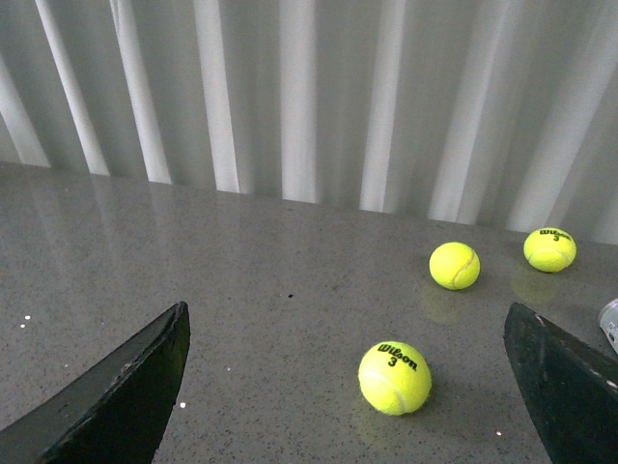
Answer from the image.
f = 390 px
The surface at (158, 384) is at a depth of 8.2 cm.
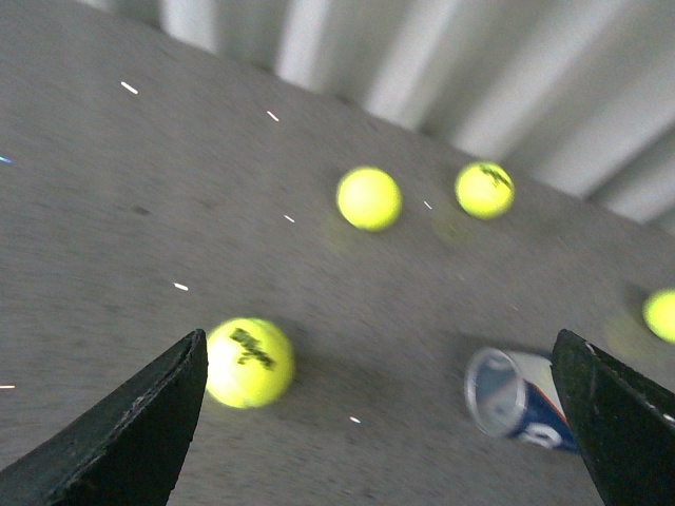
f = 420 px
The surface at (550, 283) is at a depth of 55.0 cm.
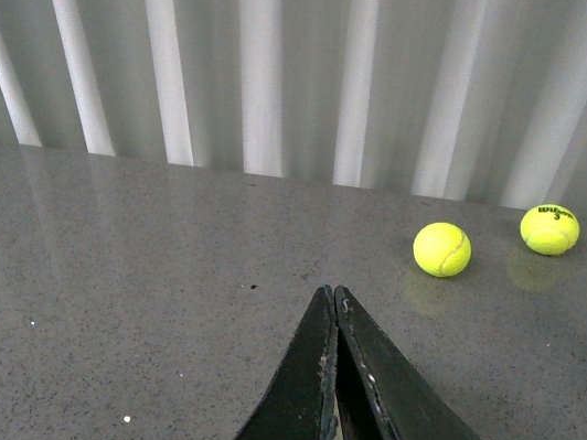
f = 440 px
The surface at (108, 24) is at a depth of 67.3 cm.
